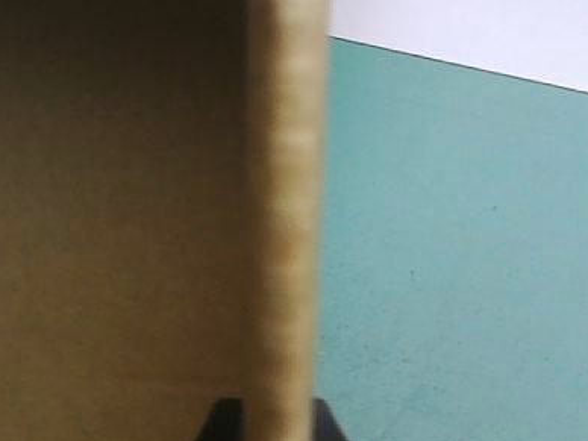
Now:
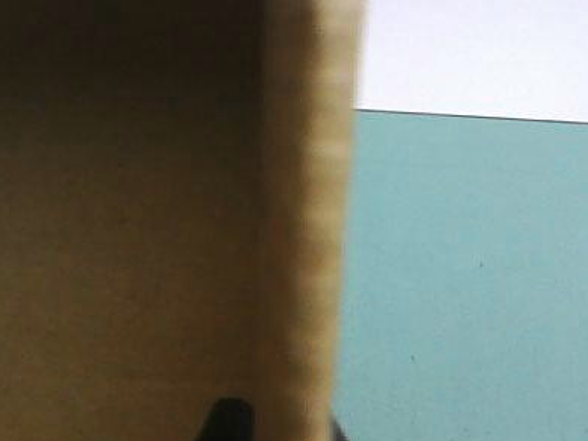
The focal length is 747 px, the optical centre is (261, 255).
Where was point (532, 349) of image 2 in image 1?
[501, 282]
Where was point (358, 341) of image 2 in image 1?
[353, 249]
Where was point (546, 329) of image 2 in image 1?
[519, 268]
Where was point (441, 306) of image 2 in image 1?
[432, 234]
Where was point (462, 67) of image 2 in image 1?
[507, 30]
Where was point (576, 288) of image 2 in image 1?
[557, 240]
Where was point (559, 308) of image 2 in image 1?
[537, 253]
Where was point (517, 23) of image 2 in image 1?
out of view
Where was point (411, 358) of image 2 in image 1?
[394, 270]
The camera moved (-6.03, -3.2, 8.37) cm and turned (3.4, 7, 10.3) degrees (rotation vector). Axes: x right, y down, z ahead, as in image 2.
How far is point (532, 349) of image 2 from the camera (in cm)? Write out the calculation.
Same point in image 1: (501, 282)
Lens distortion: small
With the camera's turn undone = (501, 282) rotated by (-3.4, -7, -10.3) degrees = (409, 291)
Disparity in x = 409 − 532 = -123 px
Pixels from centre = 409 − 261 = 148 px
Depth = (focal length × move right − pixels from centre × move ahead) ÷ disparity = (747 × (-6.03) − 148 × 8.37) ÷ (-123) = (-4504.41 − 1238.76) ÷ (-123) = -5743.17 ÷ (-123) = 46.7 cm
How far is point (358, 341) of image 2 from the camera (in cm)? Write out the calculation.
Same point in image 1: (353, 249)
Lens distortion: small
With the camera's turn undone = (353, 249) rotated by (-3.4, -7, -10.3) degrees = (263, 285)
Disparity in x = 263 − 358 = -95 px
Pixels from centre = 263 − 261 = 2 px
Depth = (focal length × move right − pixels from centre × move ahead) ÷ disparity = (747 × (-6.03) − 2 × 8.37) ÷ (-95) = (-4504.41 − 16.74) ÷ (-95) = -4521.15 ÷ (-95) = 47.6 cm
